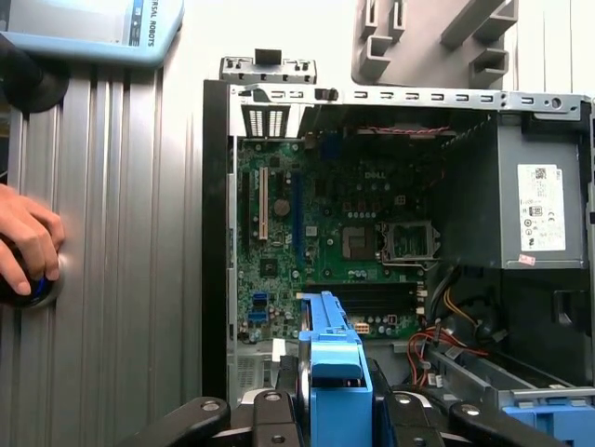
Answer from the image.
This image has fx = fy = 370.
[request] How much larger is the depth of the spot at (52,47) than that of the spot at (423,90), in centimeters? Say it as you would aloud.
[reply] Eleven centimetres.
[request] Along the viewing direction, how far away is the spot at (487,185), in centimeters? Say it as you would aloud.
[reply] Thirty-four centimetres.
[request] Please report the distance between the lens and the spot at (85,112). Answer in centimeters. Say it as you would aloud.
[reply] Forty-five centimetres.
[request] What's the distance from my viewpoint to the spot at (102,424), in centimeters? Say it as you would aloud.
[reply] Forty-four centimetres.
[request] Find the distance between the spot at (96,209) and the camera. Answer in centimeters. Say it as you would aloud.
[reply] Forty-five centimetres.
[request] Tell me how far into the scene the spot at (72,115) sits, measured from the camera. Answer in centimeters. Say it as you would aloud.
[reply] Forty-five centimetres.
